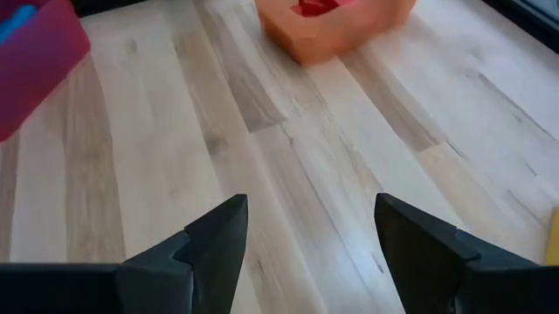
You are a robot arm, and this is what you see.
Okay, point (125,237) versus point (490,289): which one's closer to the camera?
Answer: point (490,289)
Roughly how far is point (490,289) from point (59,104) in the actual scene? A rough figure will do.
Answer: approx. 398 millimetres
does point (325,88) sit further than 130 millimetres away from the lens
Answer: yes
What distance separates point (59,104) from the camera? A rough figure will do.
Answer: approx. 312 millimetres
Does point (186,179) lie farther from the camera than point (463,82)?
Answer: no
